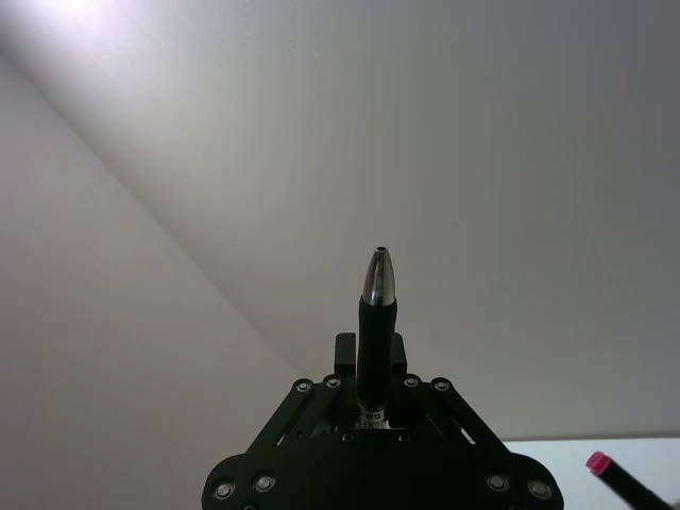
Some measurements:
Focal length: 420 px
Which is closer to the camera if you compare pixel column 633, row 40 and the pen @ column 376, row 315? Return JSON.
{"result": "pen @ column 376, row 315"}
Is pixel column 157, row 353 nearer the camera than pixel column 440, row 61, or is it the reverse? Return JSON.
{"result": "pixel column 440, row 61"}
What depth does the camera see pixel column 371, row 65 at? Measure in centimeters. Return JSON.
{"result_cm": 37.9}
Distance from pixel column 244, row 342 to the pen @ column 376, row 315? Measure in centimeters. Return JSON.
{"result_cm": 81.6}
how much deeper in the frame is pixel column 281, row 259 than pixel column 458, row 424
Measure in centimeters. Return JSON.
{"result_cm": 56.0}
